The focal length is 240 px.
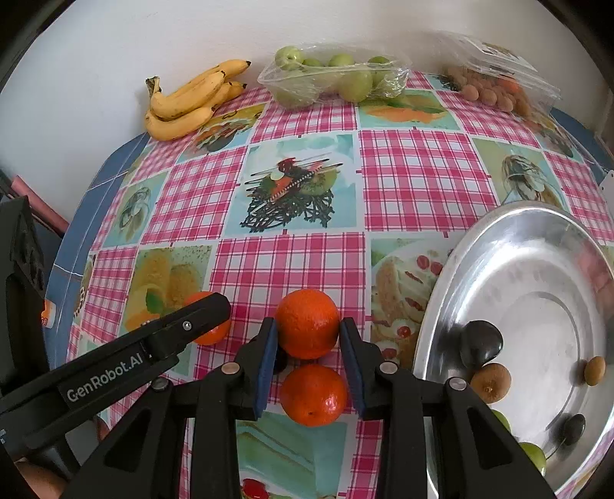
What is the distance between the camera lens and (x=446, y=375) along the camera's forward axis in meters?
0.111

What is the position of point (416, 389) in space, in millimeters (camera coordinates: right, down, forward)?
(37, 41, 64)

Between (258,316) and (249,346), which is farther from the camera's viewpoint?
(258,316)

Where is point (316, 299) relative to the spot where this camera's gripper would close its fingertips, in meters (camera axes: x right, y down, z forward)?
(0.004, -0.019, -0.013)

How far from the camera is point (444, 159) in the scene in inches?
6.88

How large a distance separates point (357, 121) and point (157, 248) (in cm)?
25.6

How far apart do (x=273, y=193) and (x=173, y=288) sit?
0.125 meters

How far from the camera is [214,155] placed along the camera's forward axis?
0.254 m

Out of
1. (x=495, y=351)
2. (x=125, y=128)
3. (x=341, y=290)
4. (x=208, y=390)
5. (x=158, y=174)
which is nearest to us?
(x=208, y=390)

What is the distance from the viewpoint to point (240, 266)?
180 mm

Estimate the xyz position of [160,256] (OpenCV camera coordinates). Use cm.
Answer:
(-14.8, -0.7, 20.8)

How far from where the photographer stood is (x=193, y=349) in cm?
16.1

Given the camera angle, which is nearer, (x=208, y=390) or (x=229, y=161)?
(x=208, y=390)

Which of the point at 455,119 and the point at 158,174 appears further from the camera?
the point at 158,174

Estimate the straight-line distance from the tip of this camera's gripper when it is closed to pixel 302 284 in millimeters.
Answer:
39

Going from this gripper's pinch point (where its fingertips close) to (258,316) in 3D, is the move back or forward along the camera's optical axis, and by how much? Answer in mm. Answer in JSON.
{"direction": "forward", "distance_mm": 31}

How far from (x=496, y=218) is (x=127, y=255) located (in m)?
0.360

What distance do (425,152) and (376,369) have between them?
0.197 meters

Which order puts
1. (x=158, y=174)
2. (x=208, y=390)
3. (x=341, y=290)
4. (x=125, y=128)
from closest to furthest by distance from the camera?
(x=208, y=390) < (x=341, y=290) < (x=158, y=174) < (x=125, y=128)

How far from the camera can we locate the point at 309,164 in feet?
0.680

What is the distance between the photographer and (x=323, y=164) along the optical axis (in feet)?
0.665

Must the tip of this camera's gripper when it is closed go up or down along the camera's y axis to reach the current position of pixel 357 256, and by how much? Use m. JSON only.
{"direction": "up", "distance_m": 0.042}

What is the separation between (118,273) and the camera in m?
0.222

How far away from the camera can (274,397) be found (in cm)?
13.4

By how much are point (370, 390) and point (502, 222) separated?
134 millimetres

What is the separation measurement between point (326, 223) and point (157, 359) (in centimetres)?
14.4

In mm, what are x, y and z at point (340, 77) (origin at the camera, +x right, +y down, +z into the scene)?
(39, -207, 199)
